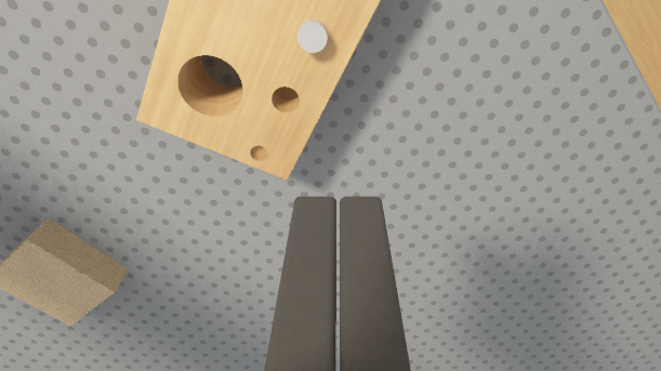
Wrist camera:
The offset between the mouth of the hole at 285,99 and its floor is 19mm.
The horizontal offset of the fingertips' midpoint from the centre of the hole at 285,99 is 39mm.
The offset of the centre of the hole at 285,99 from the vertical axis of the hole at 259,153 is 38mm.
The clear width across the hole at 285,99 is 15mm.
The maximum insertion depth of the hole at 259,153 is 6mm.
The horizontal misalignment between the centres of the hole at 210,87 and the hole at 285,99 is 40mm.
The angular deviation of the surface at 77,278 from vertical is 89°.
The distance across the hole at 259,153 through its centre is 10mm.
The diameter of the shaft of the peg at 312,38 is 14mm.
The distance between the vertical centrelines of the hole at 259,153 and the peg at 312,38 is 77mm.
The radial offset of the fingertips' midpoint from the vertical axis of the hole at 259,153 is 76mm.
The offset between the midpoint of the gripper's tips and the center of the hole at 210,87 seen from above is 69mm.
